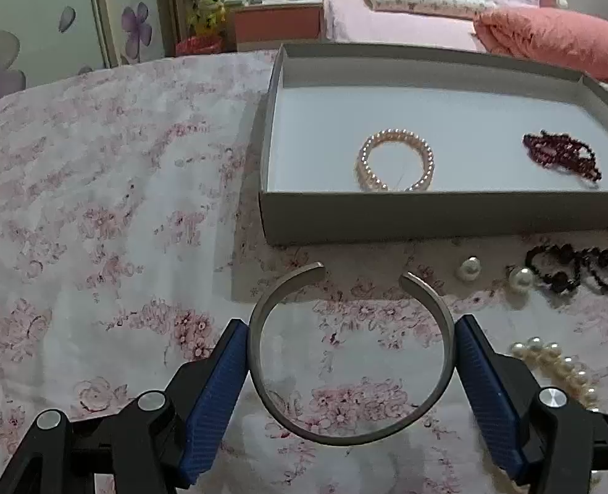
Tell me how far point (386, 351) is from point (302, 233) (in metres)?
0.07

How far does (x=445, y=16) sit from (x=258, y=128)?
5.654ft

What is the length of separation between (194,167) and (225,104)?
8.9 cm

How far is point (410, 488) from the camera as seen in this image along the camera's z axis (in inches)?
4.48

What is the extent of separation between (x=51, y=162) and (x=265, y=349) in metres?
0.24

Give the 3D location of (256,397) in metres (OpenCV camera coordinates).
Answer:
(-0.020, 0.059, 0.141)

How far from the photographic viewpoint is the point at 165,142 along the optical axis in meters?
0.26

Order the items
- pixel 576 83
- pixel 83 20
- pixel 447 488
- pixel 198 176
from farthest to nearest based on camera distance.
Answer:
pixel 83 20 → pixel 576 83 → pixel 198 176 → pixel 447 488

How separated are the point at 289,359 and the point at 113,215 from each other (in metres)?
0.14

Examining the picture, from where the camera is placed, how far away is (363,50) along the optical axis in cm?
30.5

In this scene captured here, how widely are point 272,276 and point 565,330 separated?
14.6 cm

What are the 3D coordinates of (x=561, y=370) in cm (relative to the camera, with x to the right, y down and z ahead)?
(11.0, 5.6, 13.3)

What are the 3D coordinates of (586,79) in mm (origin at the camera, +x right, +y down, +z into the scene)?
(299, -180, 298)

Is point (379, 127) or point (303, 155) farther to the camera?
point (379, 127)

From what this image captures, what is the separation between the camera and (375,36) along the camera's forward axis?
1.25 meters

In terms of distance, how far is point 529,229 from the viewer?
0.19 metres

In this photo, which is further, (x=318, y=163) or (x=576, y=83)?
(x=576, y=83)

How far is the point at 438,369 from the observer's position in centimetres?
14.5

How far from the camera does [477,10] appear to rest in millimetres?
1435

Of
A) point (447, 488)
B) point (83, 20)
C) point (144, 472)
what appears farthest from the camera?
point (83, 20)

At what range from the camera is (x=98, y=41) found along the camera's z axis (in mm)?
1188

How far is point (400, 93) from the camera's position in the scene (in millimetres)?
301

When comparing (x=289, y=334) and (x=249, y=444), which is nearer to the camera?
(x=249, y=444)
